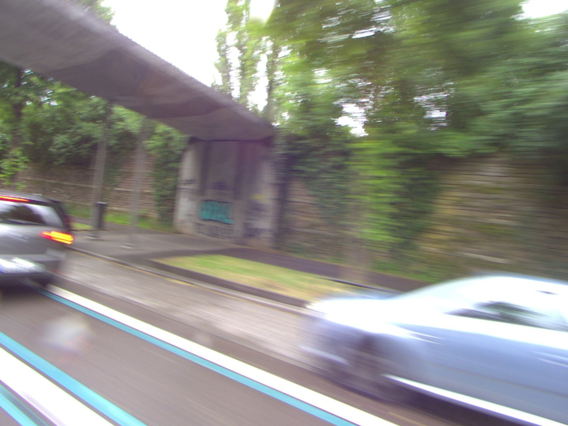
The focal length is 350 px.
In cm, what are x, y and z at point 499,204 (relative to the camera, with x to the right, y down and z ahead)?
(648, -23, 1081)

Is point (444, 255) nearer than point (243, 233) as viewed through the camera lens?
Yes

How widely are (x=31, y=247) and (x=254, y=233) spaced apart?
400 inches

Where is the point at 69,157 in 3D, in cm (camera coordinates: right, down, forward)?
(-1556, -385, 2494)

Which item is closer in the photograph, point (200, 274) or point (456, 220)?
point (200, 274)

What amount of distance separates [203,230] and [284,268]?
6952 millimetres

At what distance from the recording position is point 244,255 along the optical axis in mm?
12246

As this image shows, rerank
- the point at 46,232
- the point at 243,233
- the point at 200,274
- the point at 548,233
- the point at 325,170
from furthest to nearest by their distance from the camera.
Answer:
the point at 243,233 → the point at 325,170 → the point at 548,233 → the point at 200,274 → the point at 46,232

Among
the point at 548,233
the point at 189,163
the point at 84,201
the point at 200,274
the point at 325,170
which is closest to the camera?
the point at 200,274

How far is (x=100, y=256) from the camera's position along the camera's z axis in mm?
9250

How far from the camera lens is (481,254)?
10814 mm

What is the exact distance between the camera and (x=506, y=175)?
10.9 m

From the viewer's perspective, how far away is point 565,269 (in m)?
9.75

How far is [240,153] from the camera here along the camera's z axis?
15001 mm

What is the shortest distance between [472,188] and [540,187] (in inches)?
67.5

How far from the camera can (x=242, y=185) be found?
14672mm

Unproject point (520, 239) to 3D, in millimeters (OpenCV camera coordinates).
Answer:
(6838, 744, 10403)

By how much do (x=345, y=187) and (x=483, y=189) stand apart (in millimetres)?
4438

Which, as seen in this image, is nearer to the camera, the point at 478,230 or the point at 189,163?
the point at 478,230

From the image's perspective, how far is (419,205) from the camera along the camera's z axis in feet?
38.8

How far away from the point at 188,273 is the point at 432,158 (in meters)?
8.76

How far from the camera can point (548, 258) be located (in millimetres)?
10013

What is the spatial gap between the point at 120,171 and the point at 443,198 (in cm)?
1732
